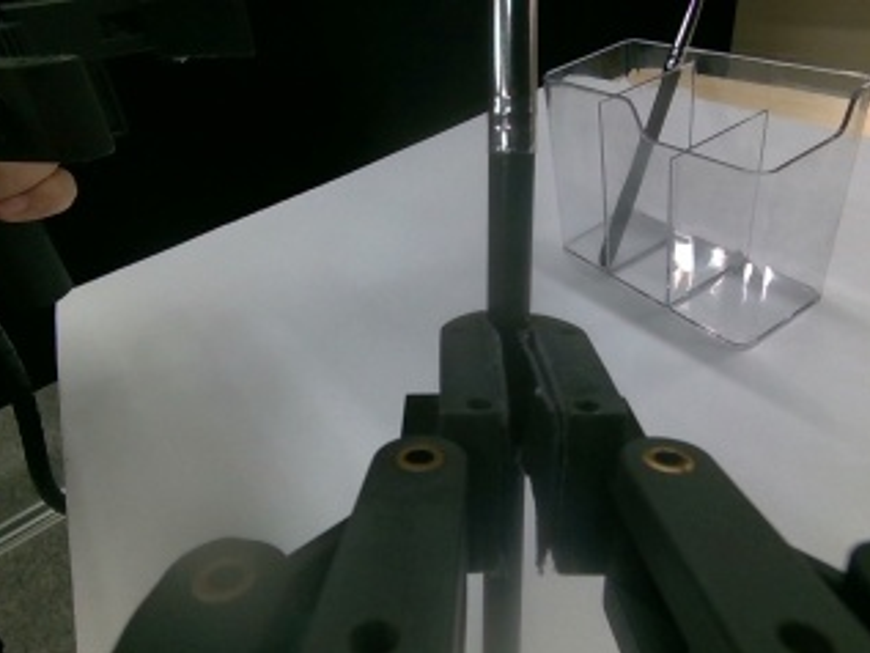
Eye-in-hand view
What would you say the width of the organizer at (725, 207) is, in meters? 0.131 meters
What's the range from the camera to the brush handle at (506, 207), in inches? 3.3 inches
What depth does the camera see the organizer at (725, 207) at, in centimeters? 22.8 centimeters
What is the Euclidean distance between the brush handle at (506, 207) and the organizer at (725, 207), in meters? 0.176 meters
